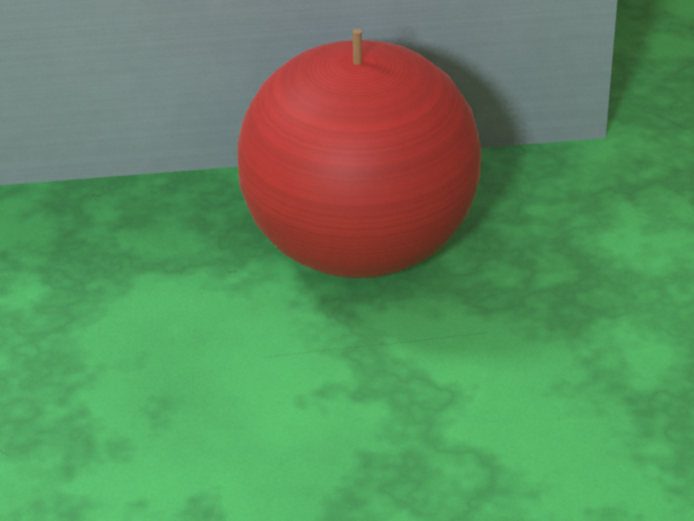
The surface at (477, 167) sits 524 mm from the camera.
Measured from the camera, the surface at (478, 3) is 563 mm away.
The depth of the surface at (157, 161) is 585 mm.
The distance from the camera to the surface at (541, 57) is 577 mm.
